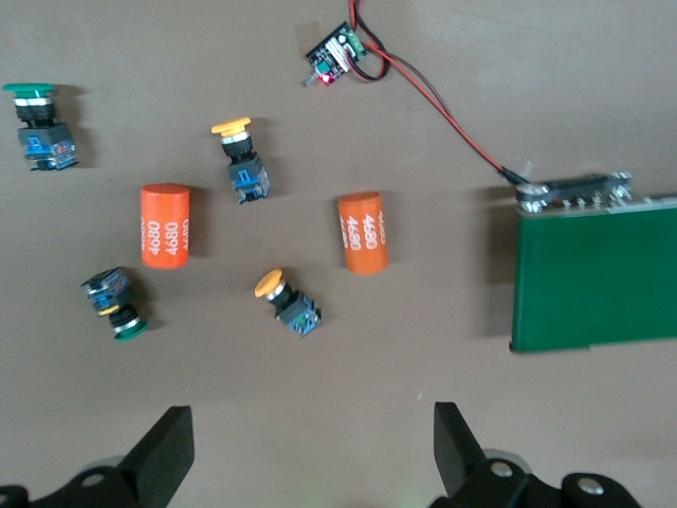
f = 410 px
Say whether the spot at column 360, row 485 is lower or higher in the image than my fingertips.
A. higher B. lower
B. lower
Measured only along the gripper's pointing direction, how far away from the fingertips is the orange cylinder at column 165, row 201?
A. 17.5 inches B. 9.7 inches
B. 9.7 inches
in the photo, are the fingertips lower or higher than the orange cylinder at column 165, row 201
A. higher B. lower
B. lower
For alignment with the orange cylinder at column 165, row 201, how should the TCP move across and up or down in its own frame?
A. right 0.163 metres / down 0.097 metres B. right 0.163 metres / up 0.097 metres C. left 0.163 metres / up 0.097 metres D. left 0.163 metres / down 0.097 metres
C. left 0.163 metres / up 0.097 metres
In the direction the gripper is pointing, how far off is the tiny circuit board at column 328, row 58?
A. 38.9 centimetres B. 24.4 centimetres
B. 24.4 centimetres
